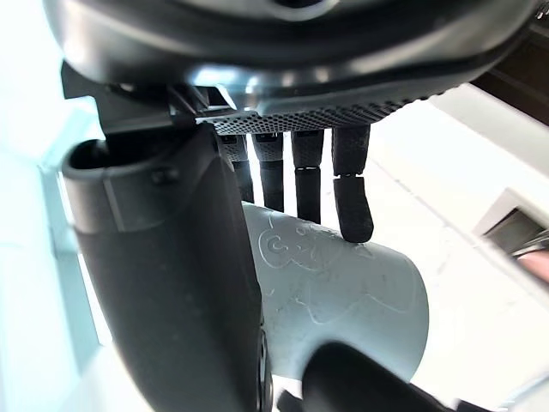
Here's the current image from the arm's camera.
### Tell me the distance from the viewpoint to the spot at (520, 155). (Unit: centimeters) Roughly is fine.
~29cm

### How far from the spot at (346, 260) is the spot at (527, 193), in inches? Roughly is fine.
~15in

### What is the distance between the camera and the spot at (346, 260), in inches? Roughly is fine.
~4in

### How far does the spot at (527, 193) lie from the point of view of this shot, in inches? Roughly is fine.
~14in

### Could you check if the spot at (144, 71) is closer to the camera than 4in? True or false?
true

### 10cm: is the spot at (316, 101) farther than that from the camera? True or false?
false

